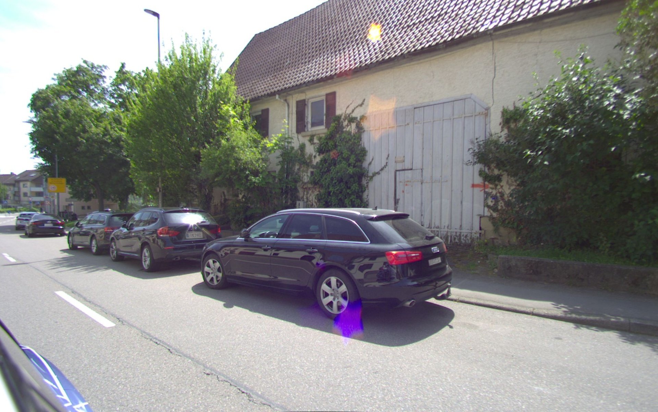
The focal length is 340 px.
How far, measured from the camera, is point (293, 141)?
12686mm

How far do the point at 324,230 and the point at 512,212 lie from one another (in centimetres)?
550

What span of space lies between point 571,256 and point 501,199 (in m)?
2.24

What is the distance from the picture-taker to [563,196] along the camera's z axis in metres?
6.25

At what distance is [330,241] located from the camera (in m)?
4.66

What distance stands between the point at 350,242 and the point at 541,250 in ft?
16.4

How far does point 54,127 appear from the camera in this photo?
30880 mm

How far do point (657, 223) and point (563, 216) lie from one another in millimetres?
1452

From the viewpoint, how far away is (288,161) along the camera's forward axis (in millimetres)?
12702

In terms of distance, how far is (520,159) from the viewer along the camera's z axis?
24.2 ft

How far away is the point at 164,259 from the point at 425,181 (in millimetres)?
6843

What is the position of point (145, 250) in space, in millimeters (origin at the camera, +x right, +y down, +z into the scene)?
(-4302, 1066, 8257)

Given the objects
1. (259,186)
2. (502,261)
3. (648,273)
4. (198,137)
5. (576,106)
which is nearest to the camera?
(648,273)

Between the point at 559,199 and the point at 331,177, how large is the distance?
248 inches

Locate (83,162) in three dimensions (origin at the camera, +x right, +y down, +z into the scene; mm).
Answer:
(-20620, -3540, 29283)

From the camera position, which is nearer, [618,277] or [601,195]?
[618,277]

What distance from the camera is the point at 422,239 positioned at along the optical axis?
4.44 meters

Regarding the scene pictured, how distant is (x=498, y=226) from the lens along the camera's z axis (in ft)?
26.8

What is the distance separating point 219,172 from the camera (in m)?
10.9

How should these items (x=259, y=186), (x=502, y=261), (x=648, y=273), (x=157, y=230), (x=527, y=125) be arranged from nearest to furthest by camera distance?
(x=648, y=273), (x=527, y=125), (x=502, y=261), (x=157, y=230), (x=259, y=186)

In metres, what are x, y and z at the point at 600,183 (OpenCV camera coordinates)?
(4.74, -0.36, 5.85)

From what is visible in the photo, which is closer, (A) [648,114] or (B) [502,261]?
(A) [648,114]

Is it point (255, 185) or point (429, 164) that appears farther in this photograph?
point (255, 185)
